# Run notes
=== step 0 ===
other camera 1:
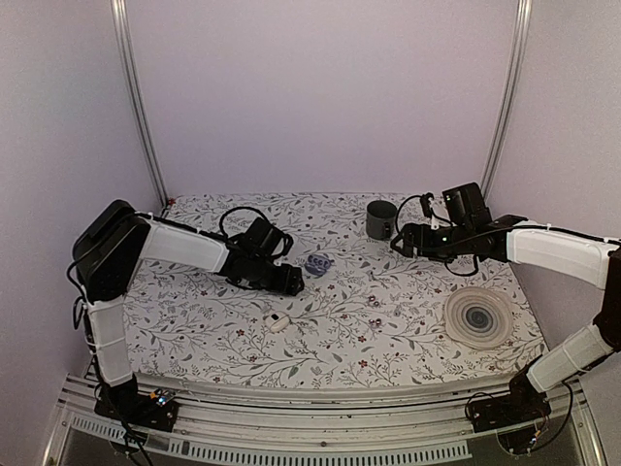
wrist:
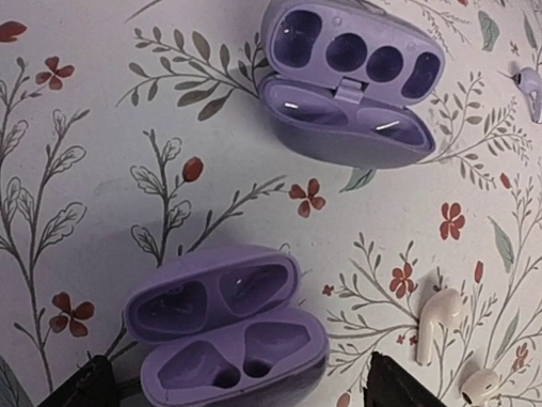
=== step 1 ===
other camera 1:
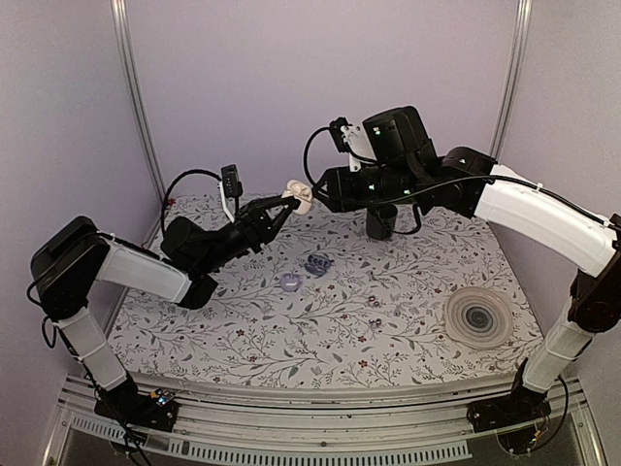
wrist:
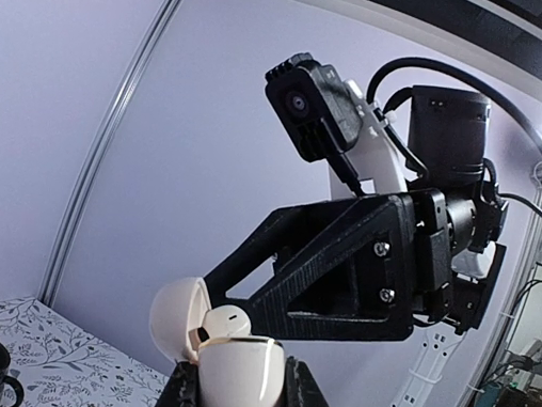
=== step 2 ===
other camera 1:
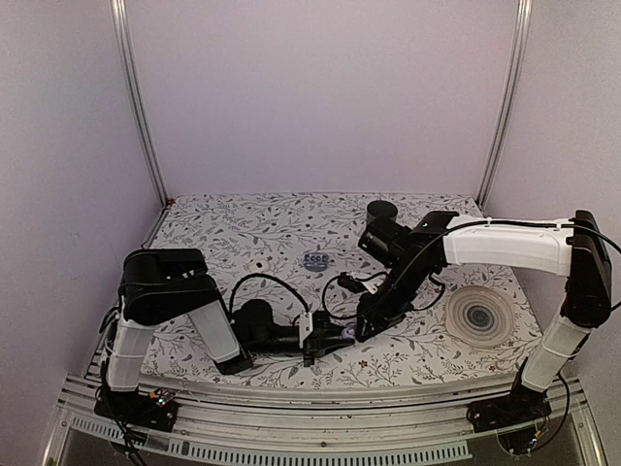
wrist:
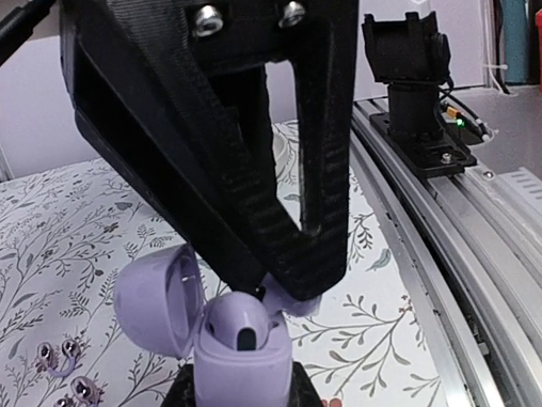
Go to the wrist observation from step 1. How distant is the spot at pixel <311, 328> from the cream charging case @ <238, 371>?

Best guess: 6.8 centimetres.

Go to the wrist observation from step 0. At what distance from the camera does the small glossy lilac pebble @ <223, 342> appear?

Roughly 8.6 centimetres.

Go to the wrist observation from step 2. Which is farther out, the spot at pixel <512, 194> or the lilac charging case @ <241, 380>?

The spot at pixel <512, 194>.

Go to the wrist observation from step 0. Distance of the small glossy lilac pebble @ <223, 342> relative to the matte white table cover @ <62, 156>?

Around 7.1 centimetres.

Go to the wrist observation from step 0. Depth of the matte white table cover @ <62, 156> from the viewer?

The matte white table cover @ <62, 156> sits about 9.6 centimetres away.

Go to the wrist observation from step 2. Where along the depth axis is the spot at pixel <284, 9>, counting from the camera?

7.0 centimetres from the camera.

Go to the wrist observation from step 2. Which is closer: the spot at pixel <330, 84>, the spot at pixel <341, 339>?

Looks like the spot at pixel <330, 84>.

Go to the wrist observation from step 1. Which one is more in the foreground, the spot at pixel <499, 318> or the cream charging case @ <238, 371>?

The cream charging case @ <238, 371>, I think.

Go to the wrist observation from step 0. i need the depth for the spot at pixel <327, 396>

11.5 centimetres.

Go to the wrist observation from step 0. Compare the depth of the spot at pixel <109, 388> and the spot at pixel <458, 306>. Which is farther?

That's the spot at pixel <458, 306>.

